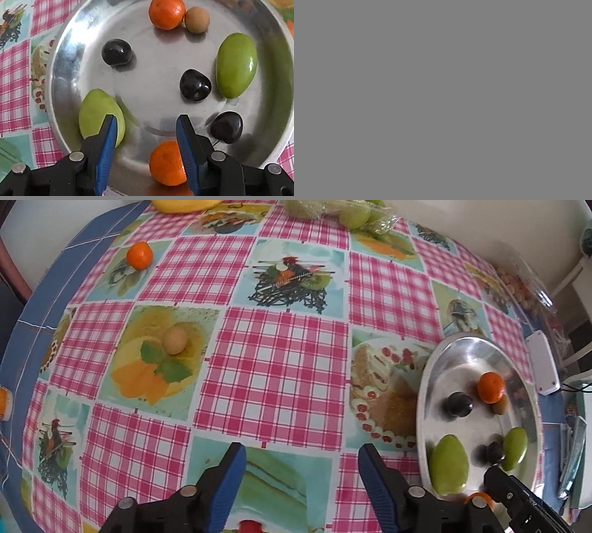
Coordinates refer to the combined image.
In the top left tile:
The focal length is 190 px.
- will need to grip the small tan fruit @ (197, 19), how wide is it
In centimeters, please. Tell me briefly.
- About 2.5 cm, judging by the image.
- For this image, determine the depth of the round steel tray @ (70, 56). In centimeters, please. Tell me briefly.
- 18.9 cm from the camera.
